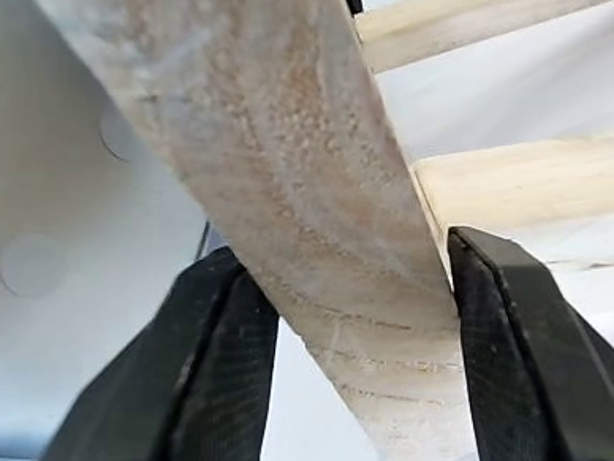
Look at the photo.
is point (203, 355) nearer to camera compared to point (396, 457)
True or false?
true
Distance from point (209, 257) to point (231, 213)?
1.7 cm
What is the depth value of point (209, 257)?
8.6 cm
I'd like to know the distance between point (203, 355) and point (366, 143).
3.6 cm
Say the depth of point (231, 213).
7.1 cm
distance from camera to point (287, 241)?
7.6 cm
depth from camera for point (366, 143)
6.8 cm
